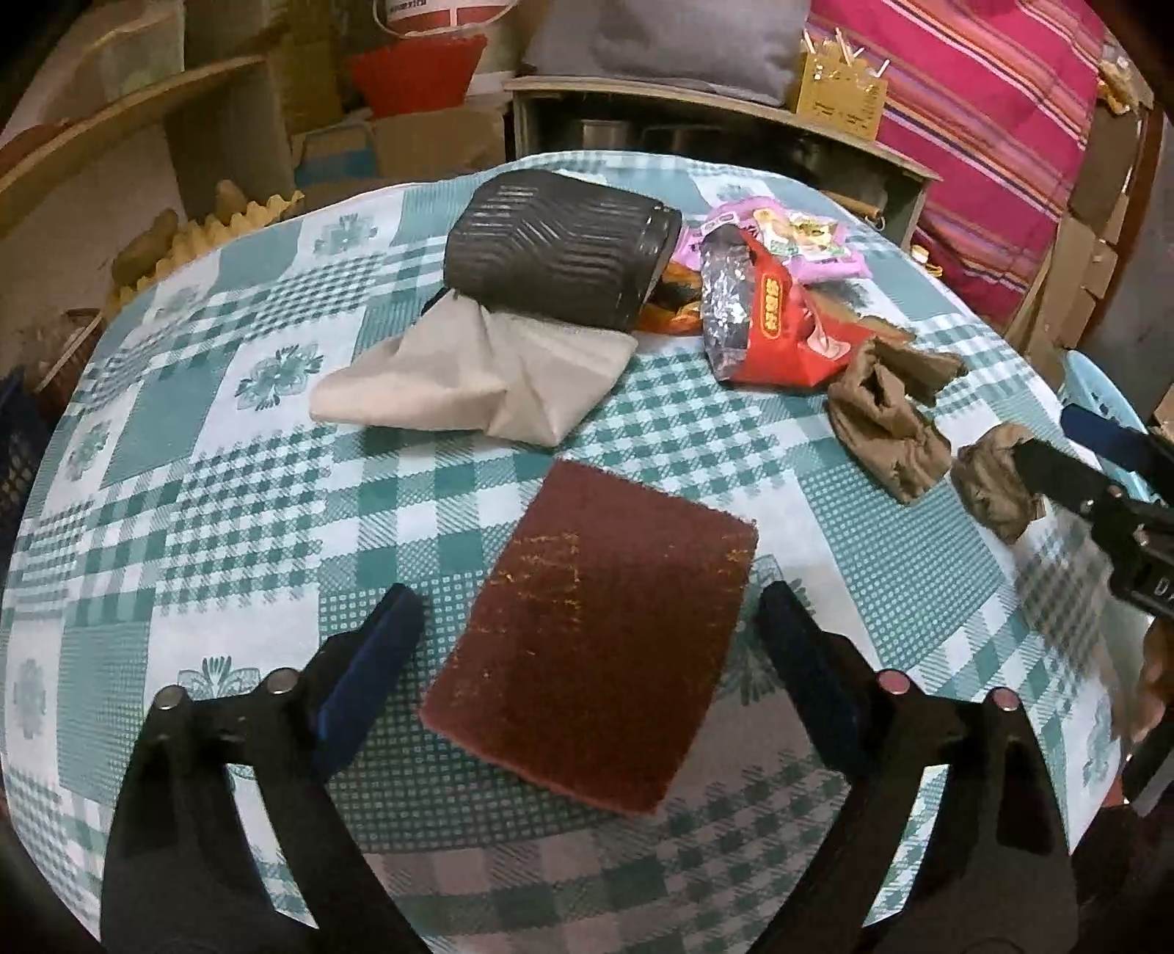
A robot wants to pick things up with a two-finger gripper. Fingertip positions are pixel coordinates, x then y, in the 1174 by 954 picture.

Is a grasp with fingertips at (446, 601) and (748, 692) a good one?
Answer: Yes

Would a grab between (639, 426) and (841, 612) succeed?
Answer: No

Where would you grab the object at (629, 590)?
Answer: [[457, 569], [754, 686]]

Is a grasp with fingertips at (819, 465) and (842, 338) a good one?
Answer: No

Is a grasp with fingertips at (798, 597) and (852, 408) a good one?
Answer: No

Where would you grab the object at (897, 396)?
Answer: [[811, 407], [949, 410]]

